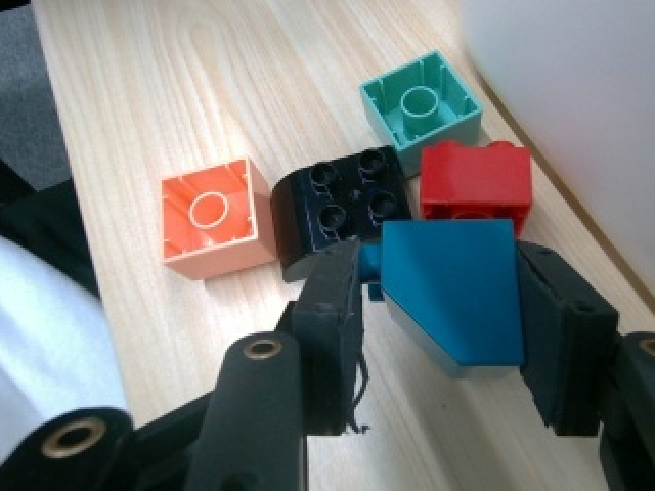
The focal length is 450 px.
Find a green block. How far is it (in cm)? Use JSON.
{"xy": [422, 109], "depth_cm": 15.8}
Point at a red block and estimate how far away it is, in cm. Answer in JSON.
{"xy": [475, 187], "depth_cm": 12.6}
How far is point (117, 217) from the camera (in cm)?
17.3
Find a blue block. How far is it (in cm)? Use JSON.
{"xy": [447, 262], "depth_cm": 9.6}
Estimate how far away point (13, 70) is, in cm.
111.0
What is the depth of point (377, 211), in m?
0.14
